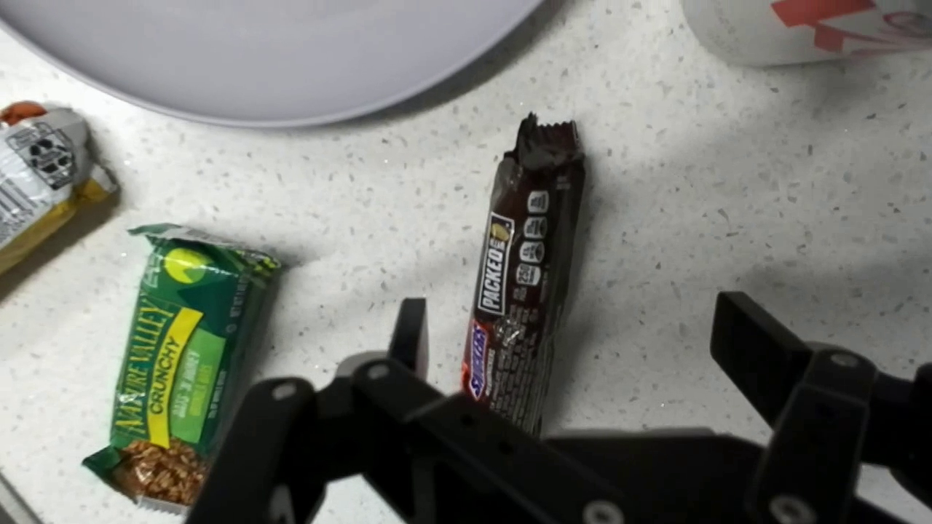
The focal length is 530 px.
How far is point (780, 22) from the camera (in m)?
0.125
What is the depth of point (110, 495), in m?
0.254
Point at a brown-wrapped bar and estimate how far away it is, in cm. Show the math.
Location: (522, 284)
Endpoints: (479, 266), (568, 280)
Size in pixels = √((568 − 479)² + (280 − 266)²) = 90 px
Physical size ≈ 3.2 cm
Depth = focal length × physical size ÷ size in pixels = 530 × 3.2 ÷ 90 = 18.8 cm
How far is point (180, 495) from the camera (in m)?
0.225
